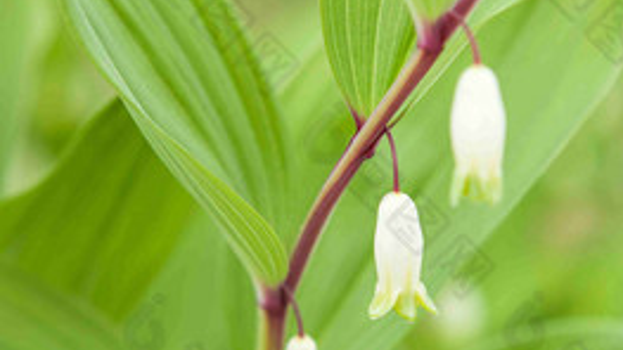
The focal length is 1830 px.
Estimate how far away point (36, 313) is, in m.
0.333
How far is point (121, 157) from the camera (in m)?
0.349
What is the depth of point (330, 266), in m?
0.333
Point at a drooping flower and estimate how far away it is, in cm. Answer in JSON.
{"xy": [477, 135], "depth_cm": 25.7}
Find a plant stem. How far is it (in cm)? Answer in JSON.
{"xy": [392, 109], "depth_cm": 26.1}
